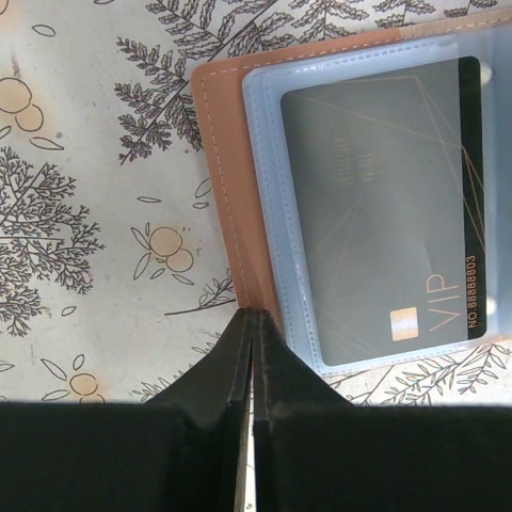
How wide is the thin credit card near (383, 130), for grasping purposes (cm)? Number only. 5.4
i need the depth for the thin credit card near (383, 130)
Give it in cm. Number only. 12.5
